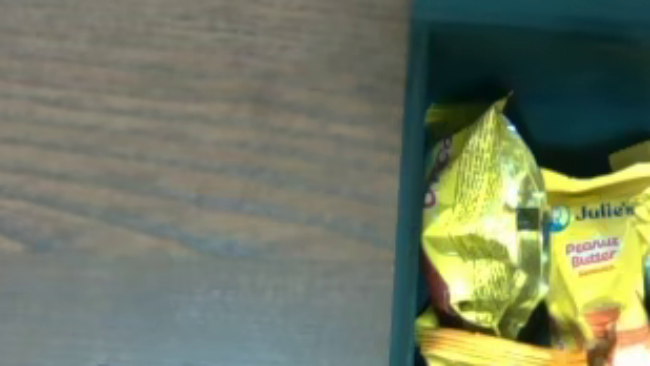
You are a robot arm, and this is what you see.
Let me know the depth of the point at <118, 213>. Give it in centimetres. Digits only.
32
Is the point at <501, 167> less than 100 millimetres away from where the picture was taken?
No.
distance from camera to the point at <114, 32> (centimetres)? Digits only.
33
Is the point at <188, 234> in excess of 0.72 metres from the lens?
No.
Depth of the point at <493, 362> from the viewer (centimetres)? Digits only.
25
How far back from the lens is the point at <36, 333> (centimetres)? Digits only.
31
